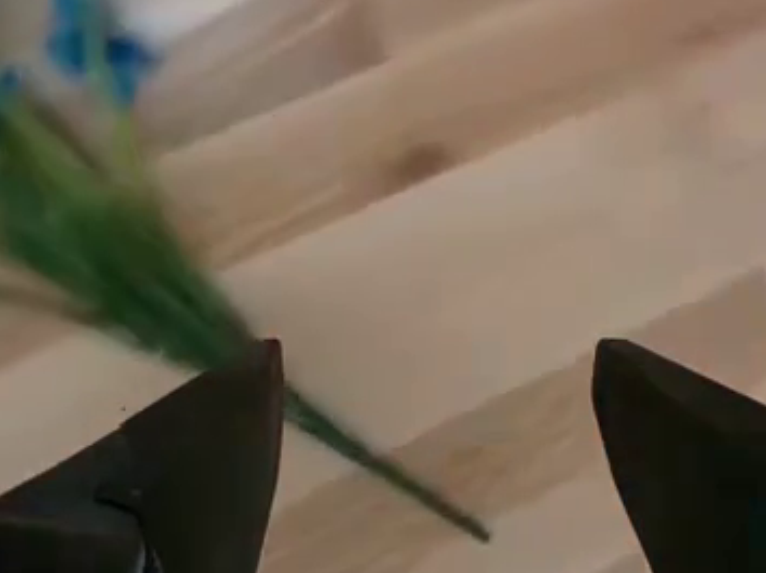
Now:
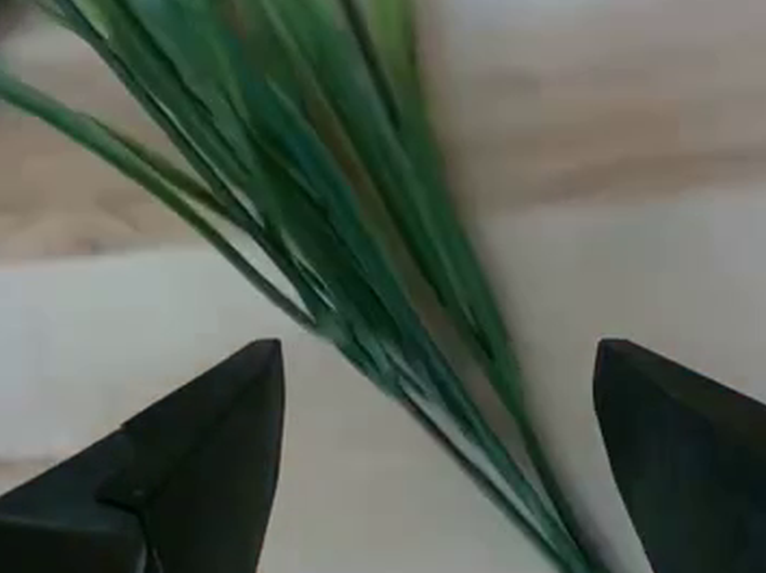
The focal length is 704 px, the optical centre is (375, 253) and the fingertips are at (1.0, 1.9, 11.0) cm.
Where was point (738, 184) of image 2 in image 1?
[310, 230]
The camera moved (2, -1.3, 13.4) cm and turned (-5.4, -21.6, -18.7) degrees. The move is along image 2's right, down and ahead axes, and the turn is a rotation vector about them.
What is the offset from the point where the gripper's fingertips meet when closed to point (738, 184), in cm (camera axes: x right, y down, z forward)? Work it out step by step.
In image 1: (310, 230)
Lens distortion: small
With the camera's turn undone = (310, 230) rotated by (5.4, 21.6, 18.7) degrees = (600, 186)
Parallax in x = 600 - 738 = -138 px
Pixels from centre = 600 - 375 = 225 px
Depth = (focal length * move right - pixels from centre * move ahead) / parallax = (704 * 2 - 225 * 13.4) / (-138) = (1408 - 3015) / (-138) = -1607 / (-138) = 11.6 cm
Right of the camera = (x - centre x) * depth / focal length = (738 - 375) * 11.6 / 704 = 6.0 cm
Down from the camera = (y - centre y) * depth / focal length = (184 - 253) * 11.6 / 704 = -1.1 cm
From the fingertips = (right, down, depth) - fingertips = (6.0, -1.1, 11.6) - (1.0, 1.9, 11.0) = (5.0, -3.0, 0.6) cm
Would the fingertips close on that exact spot? no
